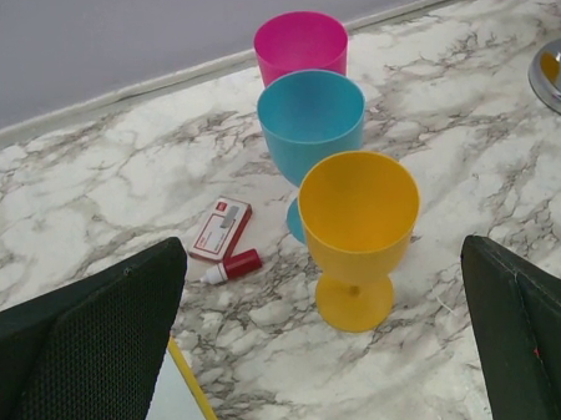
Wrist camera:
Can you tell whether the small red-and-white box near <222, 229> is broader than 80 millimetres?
No.
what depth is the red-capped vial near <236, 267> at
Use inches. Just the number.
18.4
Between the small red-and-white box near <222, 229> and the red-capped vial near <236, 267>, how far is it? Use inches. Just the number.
1.8
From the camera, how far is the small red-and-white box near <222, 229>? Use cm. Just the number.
49.2
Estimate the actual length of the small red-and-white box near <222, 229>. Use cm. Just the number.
6.9
